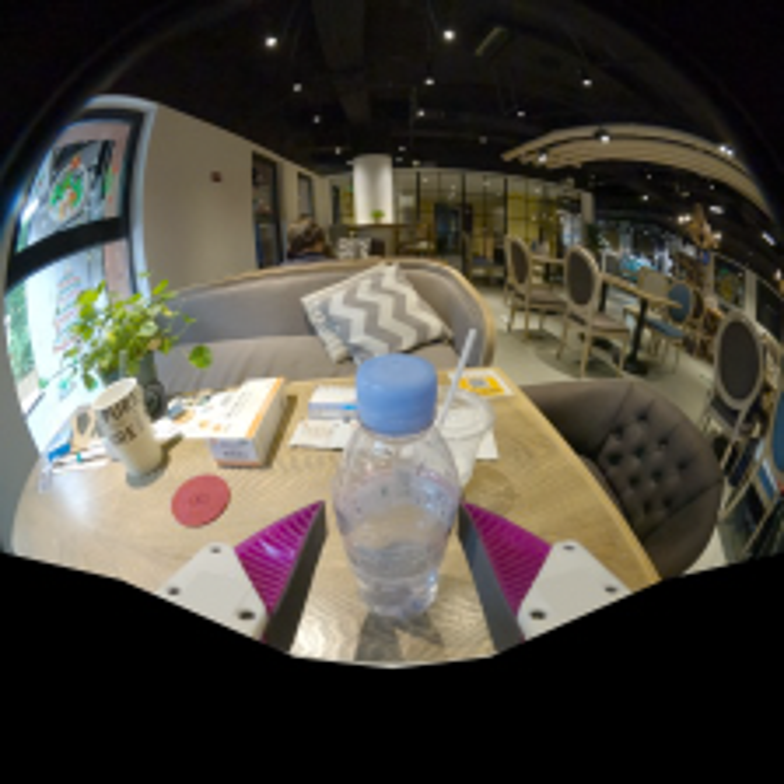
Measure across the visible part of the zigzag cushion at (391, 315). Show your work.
True size ≈ 35.8 cm
Opposite edges: (343, 340), (421, 301)
Apparent size = √((421 - 343)² + (340 - 301)²) = 87 px
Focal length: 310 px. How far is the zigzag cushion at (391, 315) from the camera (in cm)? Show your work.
Depth = focal length · true size / apparent size = 310 · 35.8 / 87 = 127.6 cm
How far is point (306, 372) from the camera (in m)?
1.123
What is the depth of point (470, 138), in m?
3.583
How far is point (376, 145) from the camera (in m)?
3.916
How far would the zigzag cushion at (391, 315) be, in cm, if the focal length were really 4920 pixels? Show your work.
Depth = focal length · true size / apparent size = 4920 · 35.8 / 87 = 2024.6 cm
